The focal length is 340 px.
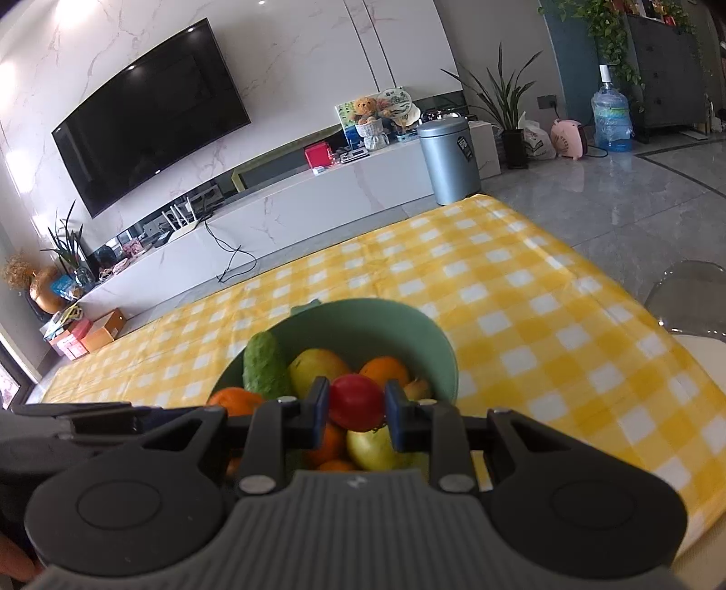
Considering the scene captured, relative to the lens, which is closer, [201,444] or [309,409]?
[201,444]

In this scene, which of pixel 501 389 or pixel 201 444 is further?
pixel 501 389

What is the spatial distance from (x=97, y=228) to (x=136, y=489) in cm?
250.2

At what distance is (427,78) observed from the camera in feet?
5.237

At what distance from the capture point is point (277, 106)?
1596mm

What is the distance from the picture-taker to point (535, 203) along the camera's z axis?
1343mm

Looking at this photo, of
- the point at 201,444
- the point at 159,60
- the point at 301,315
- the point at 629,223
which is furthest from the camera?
the point at 159,60

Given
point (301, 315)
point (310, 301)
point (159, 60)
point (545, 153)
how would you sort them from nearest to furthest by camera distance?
point (301, 315) → point (310, 301) → point (159, 60) → point (545, 153)

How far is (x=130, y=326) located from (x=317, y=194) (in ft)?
4.580

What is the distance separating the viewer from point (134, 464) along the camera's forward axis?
0.175 ft

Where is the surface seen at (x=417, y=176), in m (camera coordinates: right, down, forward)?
(0.307, -0.669, 1.669)

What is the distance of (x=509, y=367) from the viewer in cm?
28.0

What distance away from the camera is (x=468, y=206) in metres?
0.556

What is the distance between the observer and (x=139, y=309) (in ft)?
6.087

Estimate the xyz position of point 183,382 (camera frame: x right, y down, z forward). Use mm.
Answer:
(-246, 109, 426)

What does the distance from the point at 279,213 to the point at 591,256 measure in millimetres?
1447

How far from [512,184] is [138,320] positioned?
2.298 metres

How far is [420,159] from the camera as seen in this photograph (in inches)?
64.02

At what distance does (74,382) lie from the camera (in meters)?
0.572

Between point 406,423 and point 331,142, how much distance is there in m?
1.935

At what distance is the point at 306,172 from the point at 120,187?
1.151 metres

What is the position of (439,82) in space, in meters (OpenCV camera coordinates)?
(0.465, -1.278, 1.615)

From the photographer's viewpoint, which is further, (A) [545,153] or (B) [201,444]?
(A) [545,153]
